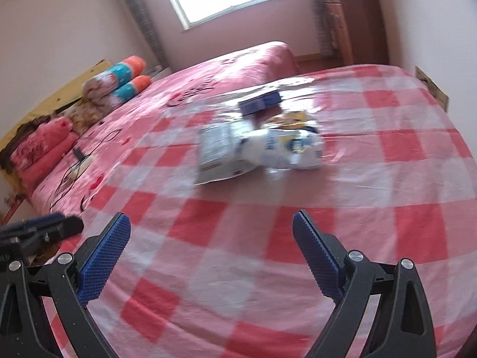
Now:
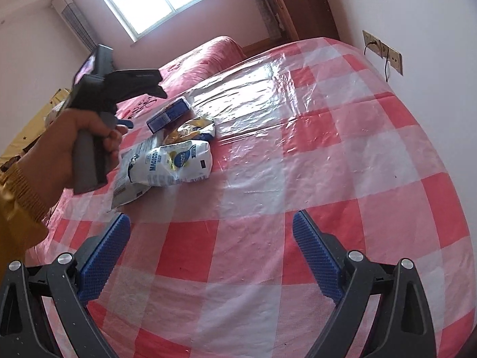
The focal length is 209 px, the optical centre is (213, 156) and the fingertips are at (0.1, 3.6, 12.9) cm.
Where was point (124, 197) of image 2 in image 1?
[213, 173]
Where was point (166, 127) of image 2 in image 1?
[256, 113]
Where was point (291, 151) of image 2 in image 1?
[391, 159]
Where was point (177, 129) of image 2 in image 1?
[275, 117]
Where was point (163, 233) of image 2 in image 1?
[271, 216]
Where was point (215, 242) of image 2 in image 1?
[335, 228]
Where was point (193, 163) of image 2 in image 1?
[310, 151]
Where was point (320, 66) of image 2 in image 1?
[401, 93]
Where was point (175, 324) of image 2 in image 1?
[291, 311]
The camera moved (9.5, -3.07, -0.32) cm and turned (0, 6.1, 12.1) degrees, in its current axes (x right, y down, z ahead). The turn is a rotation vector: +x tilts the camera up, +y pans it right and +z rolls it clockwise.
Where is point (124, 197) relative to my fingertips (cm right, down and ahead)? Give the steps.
In image 1: (213, 173)
Lens distortion: too large to triangulate
Estimated depth: about 24.2 cm
Right of the camera: about -11.2 cm
Down from the camera: about 5.2 cm
From the fingertips = (right, down, depth) - fingertips = (-11.2, 5.2, 24.2) - (0.1, 3.6, 12.9) = (-11.3, 1.6, 11.3) cm
Would closing now pinch that exact spot? no
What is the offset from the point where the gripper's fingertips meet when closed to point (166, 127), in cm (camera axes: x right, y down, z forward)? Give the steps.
In image 1: (256, 113)
Lens distortion: small
Corrected for the turn = (256, 113) rotated by (0, -6.1, -12.1) degrees = (224, 108)
Parallax in x = 224 - 166 = 58 px
Pixels from centre = 224 - 213 = 11 px
Depth = (focal length * move right - pixels from centre * move ahead) / parallax = (209 * 9.5 - 11 * (-0.32)) / 58 = (1985.5 - (-3.52)) / 58 = 1989.02 / 58 = 34.3 cm
Right of the camera: about -7.9 cm
Down from the camera: about -4.8 cm
From the fingertips = (right, down, depth) - fingertips = (-7.9, -4.8, 34.3) - (0.1, 3.6, 12.9) = (-8.0, -8.4, 21.4) cm
Would closing now pinch that exact spot? no
